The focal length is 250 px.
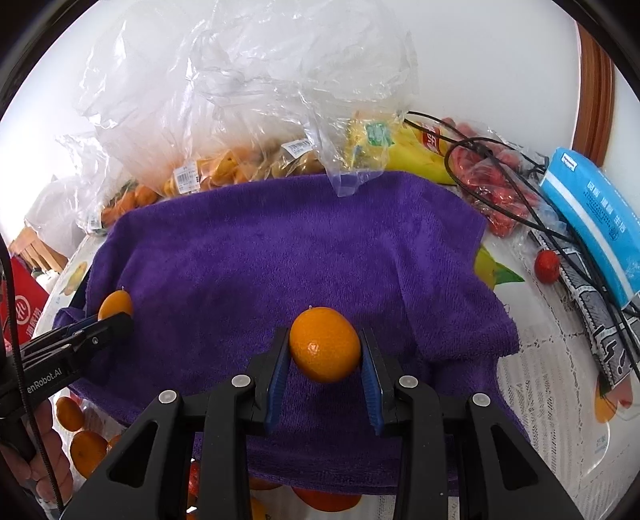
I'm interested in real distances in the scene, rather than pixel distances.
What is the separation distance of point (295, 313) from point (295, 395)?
5.2 centimetres

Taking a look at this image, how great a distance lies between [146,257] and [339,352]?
23.4 cm

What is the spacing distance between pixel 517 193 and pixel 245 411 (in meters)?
0.244

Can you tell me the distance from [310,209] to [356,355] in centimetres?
14.2

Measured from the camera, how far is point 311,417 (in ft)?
0.359

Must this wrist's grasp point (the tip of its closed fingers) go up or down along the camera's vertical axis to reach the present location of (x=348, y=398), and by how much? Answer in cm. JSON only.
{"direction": "down", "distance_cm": 2.8}

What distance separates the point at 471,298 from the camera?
4.09 inches

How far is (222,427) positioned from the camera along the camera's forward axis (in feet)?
0.173

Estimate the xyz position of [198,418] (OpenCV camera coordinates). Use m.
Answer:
(-0.040, 0.046, 0.060)

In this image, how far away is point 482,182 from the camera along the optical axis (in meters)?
0.179

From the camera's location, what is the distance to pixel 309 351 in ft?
0.318

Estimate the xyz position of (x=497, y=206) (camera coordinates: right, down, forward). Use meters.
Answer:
(0.130, -0.049, 0.148)

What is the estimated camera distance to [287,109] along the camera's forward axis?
0.185 m

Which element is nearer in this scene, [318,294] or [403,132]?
[318,294]

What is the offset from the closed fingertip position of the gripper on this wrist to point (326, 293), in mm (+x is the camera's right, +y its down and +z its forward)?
(0, -23, 30)

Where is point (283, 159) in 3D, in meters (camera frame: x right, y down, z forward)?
(-0.044, -0.121, 0.241)

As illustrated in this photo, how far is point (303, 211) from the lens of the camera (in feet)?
0.686

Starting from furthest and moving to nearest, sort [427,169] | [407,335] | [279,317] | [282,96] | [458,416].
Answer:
1. [427,169]
2. [282,96]
3. [279,317]
4. [407,335]
5. [458,416]

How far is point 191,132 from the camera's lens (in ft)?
0.693

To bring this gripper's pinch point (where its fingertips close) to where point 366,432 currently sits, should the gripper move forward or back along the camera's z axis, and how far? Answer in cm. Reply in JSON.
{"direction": "back", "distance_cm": 2.9}

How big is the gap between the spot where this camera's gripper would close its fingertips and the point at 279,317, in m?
0.038

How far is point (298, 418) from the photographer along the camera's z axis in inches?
4.30

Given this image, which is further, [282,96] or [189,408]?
[282,96]

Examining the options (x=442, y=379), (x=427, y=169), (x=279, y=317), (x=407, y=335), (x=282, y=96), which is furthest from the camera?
(x=427, y=169)

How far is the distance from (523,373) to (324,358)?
4.90 inches

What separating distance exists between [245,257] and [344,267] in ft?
0.265
